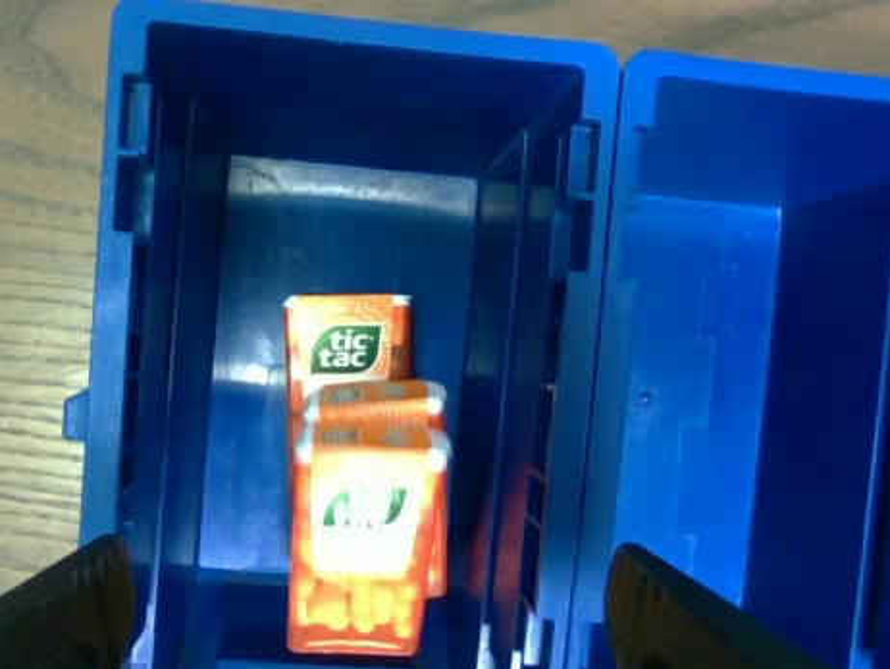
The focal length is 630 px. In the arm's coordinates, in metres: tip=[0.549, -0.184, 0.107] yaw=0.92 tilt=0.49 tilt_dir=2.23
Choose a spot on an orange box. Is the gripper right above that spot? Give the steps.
Orange box: at (372, 469)
Going straight down, the gripper lands at: (341, 497)
Offset right in the picture ≈ 0.007 m
Offset up in the picture ≈ 0.007 m
Picture right, in the arm's axes = (cos(yaw), sin(yaw)) = (cos(0.92), sin(0.92)) = (0.606, 0.796)
Picture up, in the arm's axes = (-sin(yaw), cos(yaw)) = (-0.796, 0.606)
Move = offset right × picture right + offset up × picture up = 0.007 × (0.606, 0.796) + 0.007 × (-0.796, 0.606) = (-0.001, 0.010) m
New position = tip + move = (0.549, -0.184) + (-0.001, 0.010) = (0.548, -0.174) m
Length of the move = √((-0.001)² + 0.010²) = 0.010 m
Lined up (within 0.02 m)? 0.010 < 0.02, so yes
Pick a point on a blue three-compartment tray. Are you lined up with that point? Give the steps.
Blue three-compartment tray: at (675, 234)
Going straight down, the gripper lands at: (341, 497)
Offset right in the picture ≈ 0.109 m
Offset up in the picture ≈ 0.074 m
Picture right, in the arm's axes = (cos(yaw), sin(yaw)) = (cos(0.92), sin(0.92)) = (0.606, 0.796)
Picture up, in the arm's axes = (-sin(yaw), cos(yaw)) = (-0.796, 0.606)
Move = offset right × picture right + offset up × picture up = 0.109 × (0.606, 0.796) + 0.074 × (-0.796, 0.606) = (0.007, 0.132) m
New position = tip + move = (0.549, -0.184) + (0.007, 0.132) = (0.556, -0.052) m
Length of the move = √(0.007² + 0.132²) = 0.132 m
Lined up (within 0.02 m)? 0.132 ≥ 0.02, so no
